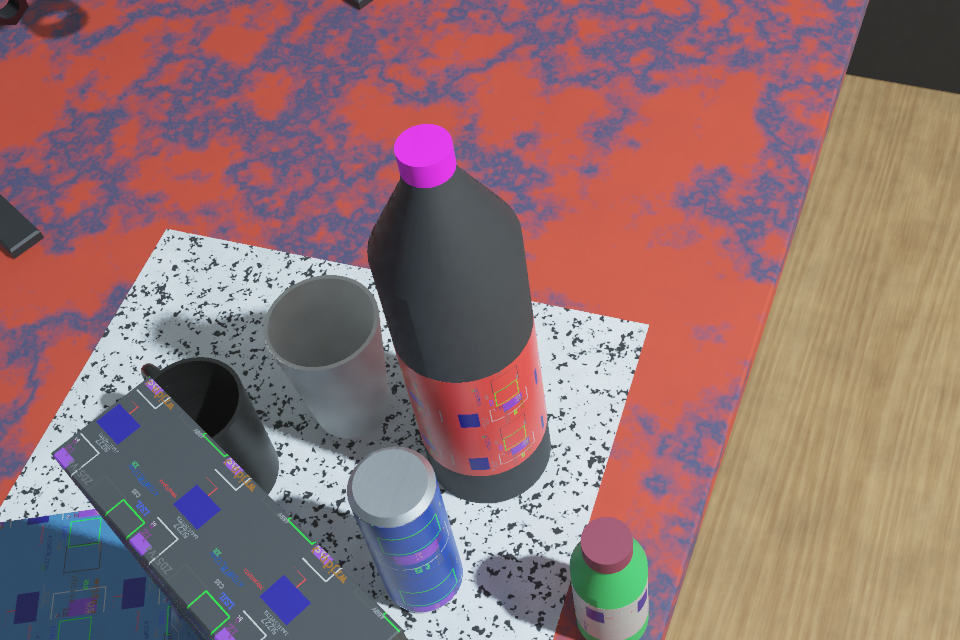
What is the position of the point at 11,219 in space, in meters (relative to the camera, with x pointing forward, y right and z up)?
(1.050, -0.400, 0.086)

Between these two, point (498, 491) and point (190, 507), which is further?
point (498, 491)

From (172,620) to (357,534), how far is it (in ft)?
0.459

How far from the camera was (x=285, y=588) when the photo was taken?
49.8 centimetres

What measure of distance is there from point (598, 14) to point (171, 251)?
443 millimetres

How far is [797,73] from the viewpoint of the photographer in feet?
3.479

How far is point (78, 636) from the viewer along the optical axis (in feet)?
2.519

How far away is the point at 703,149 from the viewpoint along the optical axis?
102.2 cm

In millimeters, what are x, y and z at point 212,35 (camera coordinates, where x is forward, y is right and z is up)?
(1179, -256, 273)

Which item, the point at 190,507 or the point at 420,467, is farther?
the point at 420,467

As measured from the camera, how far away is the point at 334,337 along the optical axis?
2.923ft

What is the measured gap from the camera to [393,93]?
1104 millimetres

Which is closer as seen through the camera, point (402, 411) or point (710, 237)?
point (402, 411)

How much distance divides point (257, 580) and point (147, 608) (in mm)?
306

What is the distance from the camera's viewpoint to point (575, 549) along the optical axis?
738mm

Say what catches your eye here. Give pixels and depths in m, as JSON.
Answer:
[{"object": "cup", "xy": [327, 337], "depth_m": 0.889}, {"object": "can", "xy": [406, 528], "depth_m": 0.710}]

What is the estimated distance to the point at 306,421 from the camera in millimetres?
909

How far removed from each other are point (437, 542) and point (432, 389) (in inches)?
3.67
